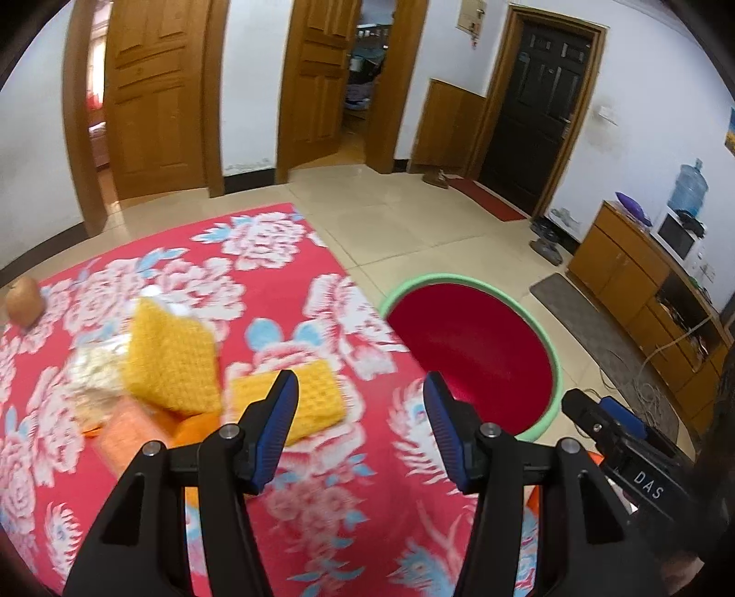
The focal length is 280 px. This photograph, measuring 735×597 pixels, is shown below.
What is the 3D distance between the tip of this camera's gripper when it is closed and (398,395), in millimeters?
107

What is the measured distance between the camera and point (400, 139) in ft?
6.55

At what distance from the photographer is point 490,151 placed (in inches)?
91.18

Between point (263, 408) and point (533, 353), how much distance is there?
0.36 m

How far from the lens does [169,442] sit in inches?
4.67

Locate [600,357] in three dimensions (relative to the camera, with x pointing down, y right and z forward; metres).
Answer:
(0.277, 1.219, 1.058)

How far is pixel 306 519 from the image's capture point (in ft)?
0.47

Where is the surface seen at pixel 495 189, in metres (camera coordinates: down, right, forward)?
(-1.136, 1.305, 2.425)

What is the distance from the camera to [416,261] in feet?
4.36

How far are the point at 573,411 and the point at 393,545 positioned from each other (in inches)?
5.84

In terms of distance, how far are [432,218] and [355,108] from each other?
7.929 feet

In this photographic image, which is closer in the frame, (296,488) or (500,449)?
(500,449)

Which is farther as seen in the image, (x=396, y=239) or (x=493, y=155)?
(x=493, y=155)

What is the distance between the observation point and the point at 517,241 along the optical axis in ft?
5.71

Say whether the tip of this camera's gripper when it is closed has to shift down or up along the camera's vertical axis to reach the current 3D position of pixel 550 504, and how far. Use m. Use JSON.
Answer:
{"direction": "down", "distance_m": 0.020}

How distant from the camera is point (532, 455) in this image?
0.07 metres

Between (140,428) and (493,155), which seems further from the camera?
(493,155)

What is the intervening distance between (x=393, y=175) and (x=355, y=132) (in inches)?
53.50

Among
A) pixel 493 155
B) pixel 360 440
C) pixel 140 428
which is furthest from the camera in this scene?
pixel 493 155

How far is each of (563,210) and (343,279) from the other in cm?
234.7

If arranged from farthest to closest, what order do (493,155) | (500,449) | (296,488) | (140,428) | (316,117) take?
(493,155), (316,117), (296,488), (140,428), (500,449)

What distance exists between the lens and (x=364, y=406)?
0.21 meters

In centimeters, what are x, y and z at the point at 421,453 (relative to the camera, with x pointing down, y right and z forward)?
(11.4, 4.4, 19.1)

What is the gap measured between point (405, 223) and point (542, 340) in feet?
4.49

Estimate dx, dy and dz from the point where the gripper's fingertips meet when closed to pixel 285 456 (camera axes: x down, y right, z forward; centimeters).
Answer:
(7.4, -5.6, 4.5)

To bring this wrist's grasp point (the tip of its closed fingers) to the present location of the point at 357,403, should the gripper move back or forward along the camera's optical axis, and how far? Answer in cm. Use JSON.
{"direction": "forward", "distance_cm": 8.5}

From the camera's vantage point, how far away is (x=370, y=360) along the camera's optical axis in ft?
0.81
